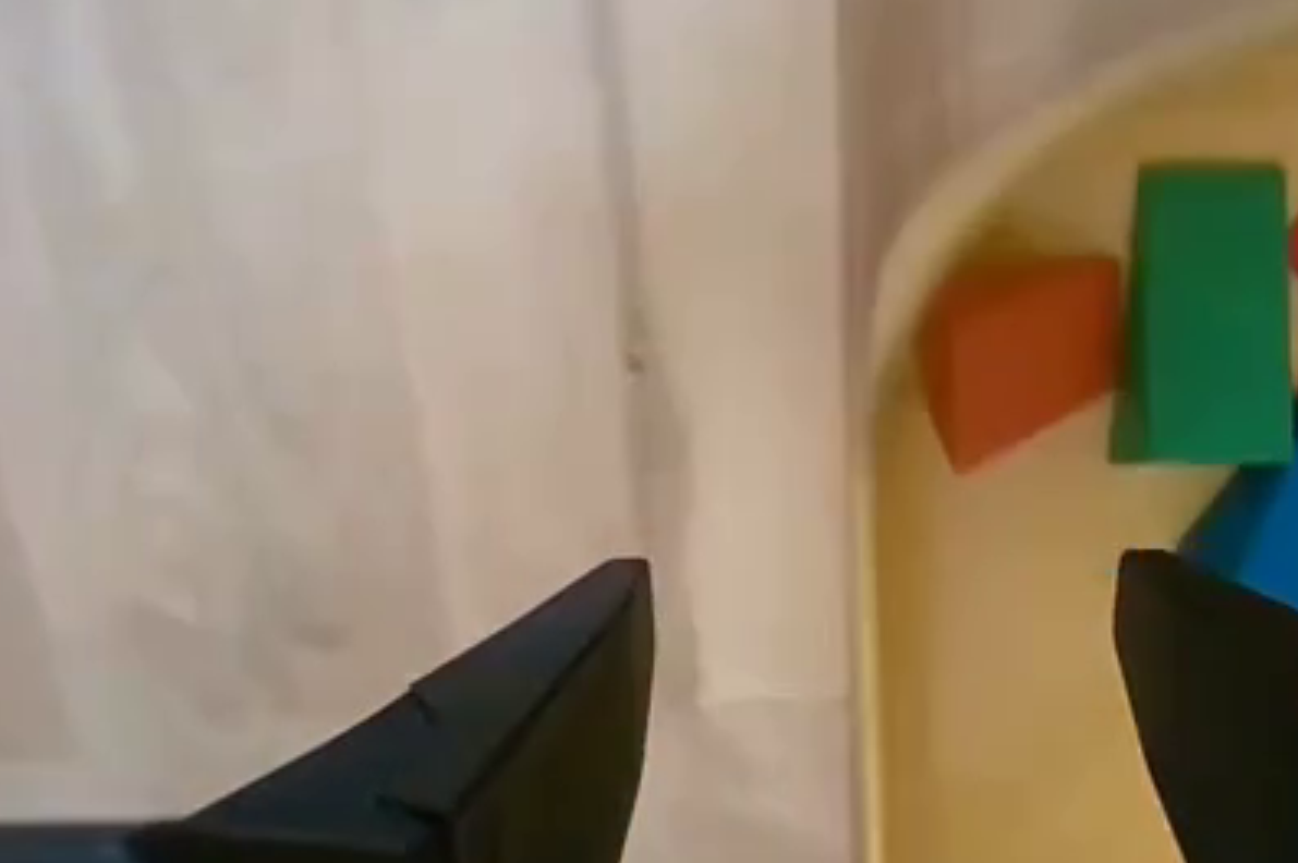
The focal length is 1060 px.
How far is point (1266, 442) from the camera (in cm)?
21.6
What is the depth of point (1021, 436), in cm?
21.9
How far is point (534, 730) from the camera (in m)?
0.073
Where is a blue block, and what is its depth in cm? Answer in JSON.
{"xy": [1289, 527], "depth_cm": 22.4}
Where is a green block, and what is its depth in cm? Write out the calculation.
Location: (1204, 413)
Endpoints: (1201, 165), (1201, 462)
Size in the image = 462 - 165 = 297 px
Physical size ≈ 6.1 cm
Distance = focal length · physical size / size in the image = 1060 · 6.1 / 297 = 21.8 cm
